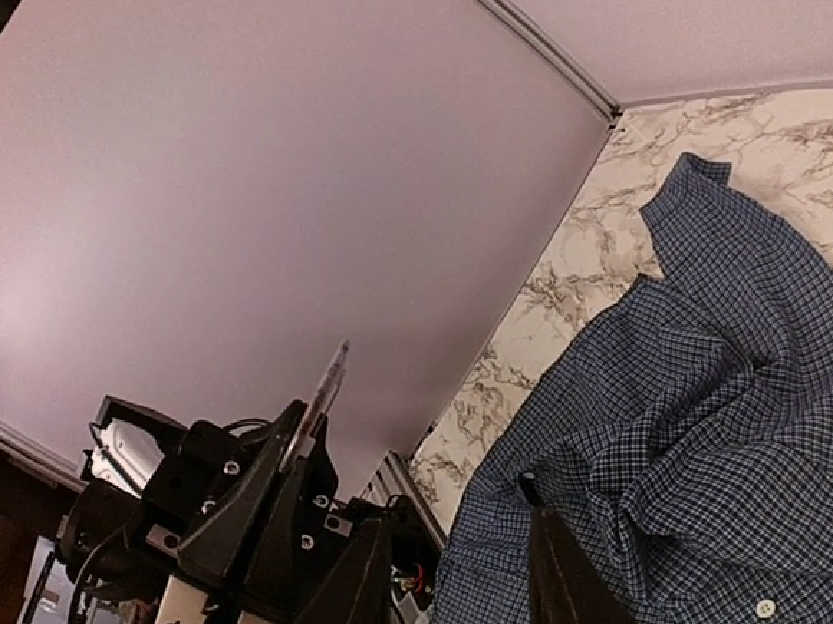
The distance separating the garment near (704, 435) from the fingertips is 27.4 cm.
